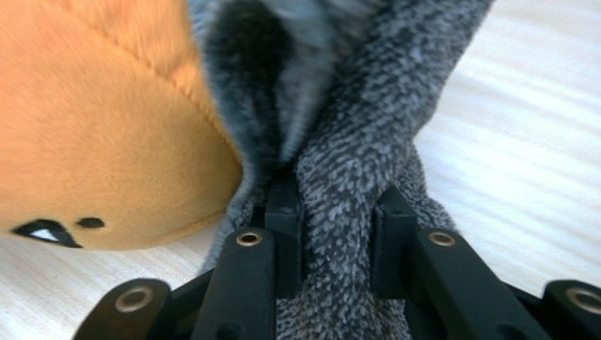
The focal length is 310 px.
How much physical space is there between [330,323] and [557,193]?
123mm

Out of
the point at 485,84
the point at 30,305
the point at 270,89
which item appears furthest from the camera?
the point at 485,84

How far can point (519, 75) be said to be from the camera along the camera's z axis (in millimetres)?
153

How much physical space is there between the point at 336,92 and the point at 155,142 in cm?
5.3

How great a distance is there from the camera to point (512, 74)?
0.154 meters

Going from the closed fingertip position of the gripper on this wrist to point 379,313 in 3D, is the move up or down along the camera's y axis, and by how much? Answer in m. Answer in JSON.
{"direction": "down", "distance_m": 0.030}

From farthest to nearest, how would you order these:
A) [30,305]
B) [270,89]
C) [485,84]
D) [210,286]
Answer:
1. [485,84]
2. [30,305]
3. [270,89]
4. [210,286]

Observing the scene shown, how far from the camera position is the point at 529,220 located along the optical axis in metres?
0.129

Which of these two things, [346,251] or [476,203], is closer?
[346,251]

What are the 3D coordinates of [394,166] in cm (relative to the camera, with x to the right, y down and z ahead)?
(2.4, -0.1, 7.7)

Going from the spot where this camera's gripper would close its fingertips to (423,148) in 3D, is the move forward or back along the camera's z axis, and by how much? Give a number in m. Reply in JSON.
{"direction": "forward", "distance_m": 0.031}

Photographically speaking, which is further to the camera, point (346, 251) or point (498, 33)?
point (498, 33)

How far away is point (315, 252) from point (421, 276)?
0.080 feet

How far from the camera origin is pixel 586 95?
0.147m

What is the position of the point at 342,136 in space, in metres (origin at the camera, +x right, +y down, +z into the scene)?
(0.010, -0.008, 0.075)

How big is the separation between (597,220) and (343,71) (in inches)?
5.23

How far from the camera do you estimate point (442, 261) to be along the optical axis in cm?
6.1

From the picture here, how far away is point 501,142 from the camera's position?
0.465 feet

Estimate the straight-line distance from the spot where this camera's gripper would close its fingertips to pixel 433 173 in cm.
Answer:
5.8

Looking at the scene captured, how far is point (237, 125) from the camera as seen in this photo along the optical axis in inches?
3.11

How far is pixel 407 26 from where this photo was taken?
67mm

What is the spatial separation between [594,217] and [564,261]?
0.079ft

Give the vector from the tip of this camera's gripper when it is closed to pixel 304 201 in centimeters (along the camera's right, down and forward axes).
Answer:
(-0.8, 0.2, -3.4)

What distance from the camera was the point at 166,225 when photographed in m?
0.095

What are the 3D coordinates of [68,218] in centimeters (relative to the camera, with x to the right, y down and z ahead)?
(-7.2, 1.5, 9.5)

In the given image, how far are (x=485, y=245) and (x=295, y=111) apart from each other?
0.102m

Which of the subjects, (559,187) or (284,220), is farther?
(559,187)
